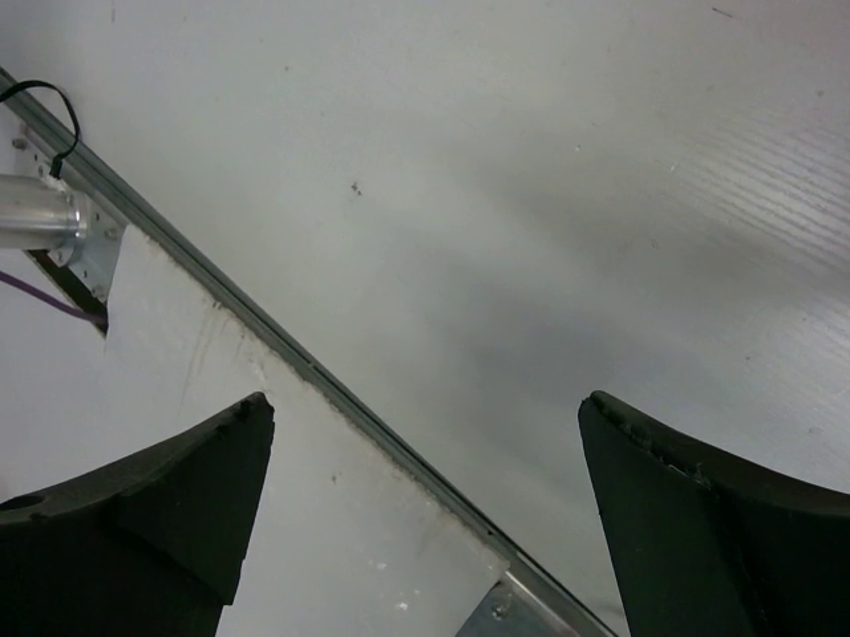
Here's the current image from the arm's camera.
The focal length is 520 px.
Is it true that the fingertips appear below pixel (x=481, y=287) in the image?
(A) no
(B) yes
B
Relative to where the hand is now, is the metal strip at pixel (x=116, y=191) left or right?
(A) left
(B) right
A
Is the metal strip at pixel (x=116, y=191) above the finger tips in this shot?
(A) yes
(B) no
A
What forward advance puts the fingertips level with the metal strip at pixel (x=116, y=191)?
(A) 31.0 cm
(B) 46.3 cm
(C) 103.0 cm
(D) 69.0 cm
A
